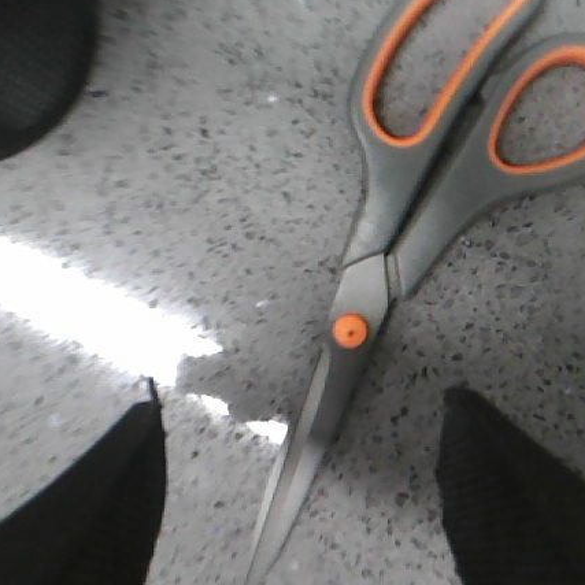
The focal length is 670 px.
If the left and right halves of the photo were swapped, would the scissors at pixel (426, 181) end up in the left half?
yes

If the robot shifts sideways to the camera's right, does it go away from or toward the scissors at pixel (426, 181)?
toward

